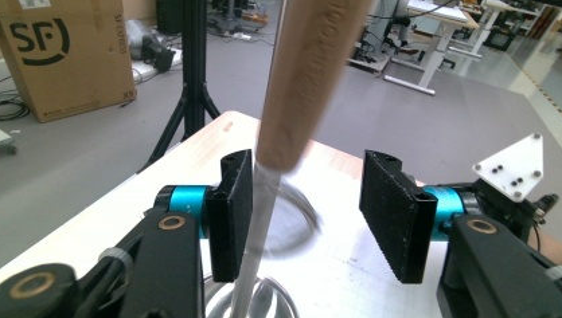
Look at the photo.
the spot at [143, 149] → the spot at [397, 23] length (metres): 3.1
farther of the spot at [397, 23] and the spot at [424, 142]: spot at [397, 23]
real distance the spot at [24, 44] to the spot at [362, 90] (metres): 2.4
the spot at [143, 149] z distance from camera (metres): 1.5
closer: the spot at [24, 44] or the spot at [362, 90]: spot at [24, 44]
